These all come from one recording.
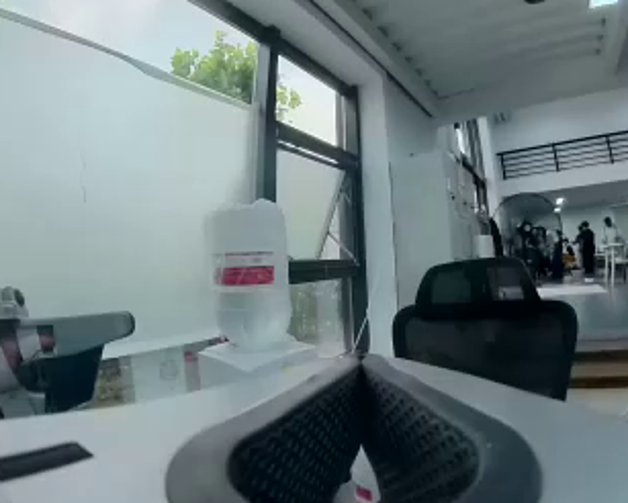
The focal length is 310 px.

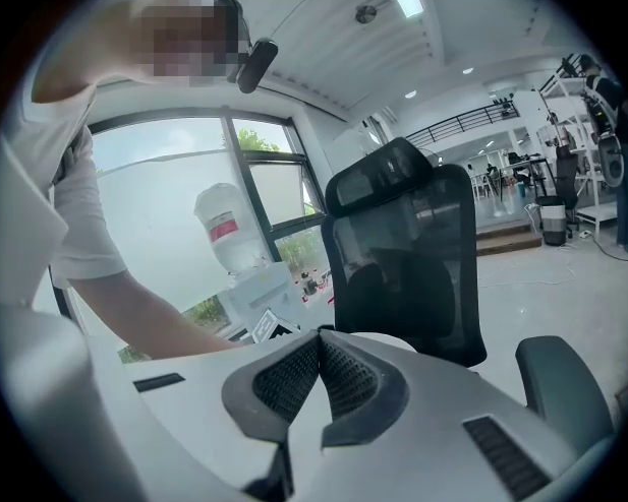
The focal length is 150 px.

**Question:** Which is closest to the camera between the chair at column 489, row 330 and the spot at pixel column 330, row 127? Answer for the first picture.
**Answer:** the chair at column 489, row 330

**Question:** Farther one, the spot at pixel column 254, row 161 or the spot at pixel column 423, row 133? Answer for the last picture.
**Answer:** the spot at pixel column 423, row 133

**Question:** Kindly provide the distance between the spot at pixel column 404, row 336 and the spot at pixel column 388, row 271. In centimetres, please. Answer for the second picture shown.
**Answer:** ~20 cm

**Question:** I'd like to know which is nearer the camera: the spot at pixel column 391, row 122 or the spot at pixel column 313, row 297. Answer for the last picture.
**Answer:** the spot at pixel column 313, row 297

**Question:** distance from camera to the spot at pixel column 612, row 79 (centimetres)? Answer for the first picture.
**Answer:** ~176 cm

